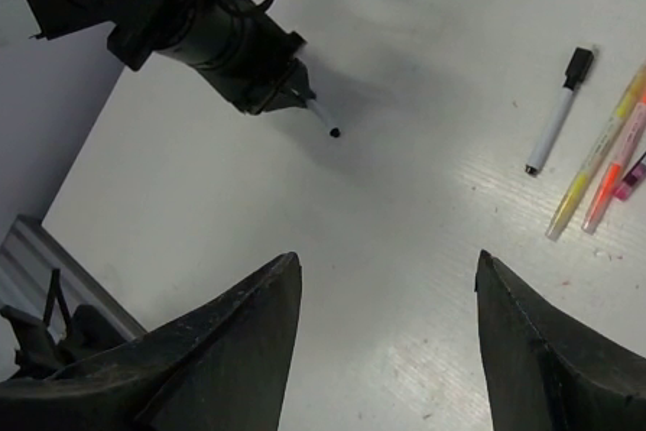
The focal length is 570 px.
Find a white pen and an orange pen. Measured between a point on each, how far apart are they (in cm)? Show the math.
White pen: at (583, 60), depth ≈ 43.3 cm
Orange pen: at (643, 110), depth ≈ 40.8 cm
Difference in the image plane ≈ 5.6 cm
Depth difference = 43.3 - 40.8 = 2.5 cm
Straight-line distance = √(difference in the image plane² + depth difference²) = √(5.6² + 2.5²) = 6.1 cm
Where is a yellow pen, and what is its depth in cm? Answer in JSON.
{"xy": [575, 193], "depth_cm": 41.7}
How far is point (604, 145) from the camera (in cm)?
41.5
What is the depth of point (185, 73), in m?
0.654
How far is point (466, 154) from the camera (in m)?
0.469
